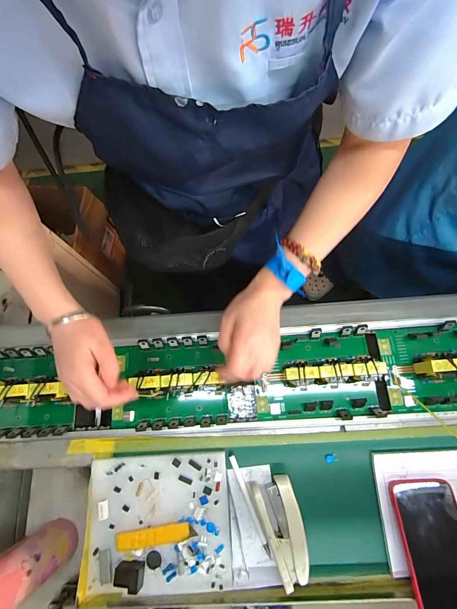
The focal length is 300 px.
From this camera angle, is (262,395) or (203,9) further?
(262,395)

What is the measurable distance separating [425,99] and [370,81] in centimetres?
5.1

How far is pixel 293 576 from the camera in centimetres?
36.7

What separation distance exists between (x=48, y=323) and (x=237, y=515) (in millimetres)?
346

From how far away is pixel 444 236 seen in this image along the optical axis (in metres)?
0.619

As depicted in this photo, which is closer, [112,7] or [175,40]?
[112,7]

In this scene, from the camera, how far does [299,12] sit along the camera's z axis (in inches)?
7.25

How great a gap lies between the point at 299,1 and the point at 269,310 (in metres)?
0.261

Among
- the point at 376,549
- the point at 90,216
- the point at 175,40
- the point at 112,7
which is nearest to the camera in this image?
the point at 112,7

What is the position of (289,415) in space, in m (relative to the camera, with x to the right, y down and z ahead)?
(0.091, 0.164, 0.452)

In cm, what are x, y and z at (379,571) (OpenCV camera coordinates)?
(19.3, 34.2, 39.0)

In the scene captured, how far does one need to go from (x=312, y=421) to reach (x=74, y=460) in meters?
0.353

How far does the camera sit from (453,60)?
0.707 ft

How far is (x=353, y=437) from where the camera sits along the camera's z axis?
0.424 meters

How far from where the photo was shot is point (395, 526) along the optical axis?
1.262 feet

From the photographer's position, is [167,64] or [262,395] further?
[262,395]

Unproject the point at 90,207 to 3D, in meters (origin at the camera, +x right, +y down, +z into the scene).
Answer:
(-0.484, -0.342, 1.070)

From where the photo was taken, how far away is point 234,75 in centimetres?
20.5

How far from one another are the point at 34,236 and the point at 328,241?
0.338m

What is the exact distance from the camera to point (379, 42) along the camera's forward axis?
0.662ft

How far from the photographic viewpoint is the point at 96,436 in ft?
1.487

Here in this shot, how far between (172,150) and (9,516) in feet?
2.463

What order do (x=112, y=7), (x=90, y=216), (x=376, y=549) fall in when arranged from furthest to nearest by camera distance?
1. (x=90, y=216)
2. (x=376, y=549)
3. (x=112, y=7)
